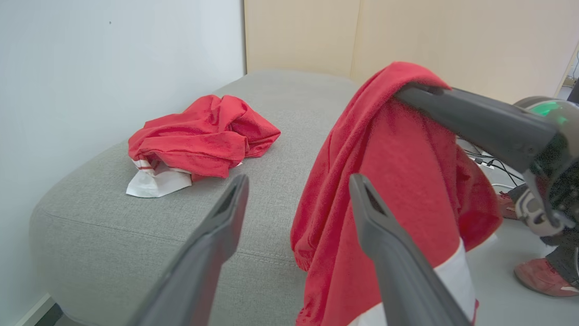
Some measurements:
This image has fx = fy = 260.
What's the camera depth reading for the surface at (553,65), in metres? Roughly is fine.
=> That's 1.14m.
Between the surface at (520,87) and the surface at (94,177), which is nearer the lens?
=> I'd say the surface at (94,177).
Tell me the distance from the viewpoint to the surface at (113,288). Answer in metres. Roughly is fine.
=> About 0.34m.
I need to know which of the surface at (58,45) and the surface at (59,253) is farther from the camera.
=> The surface at (58,45).
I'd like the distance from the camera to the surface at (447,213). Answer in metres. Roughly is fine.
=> The depth is 0.14m.
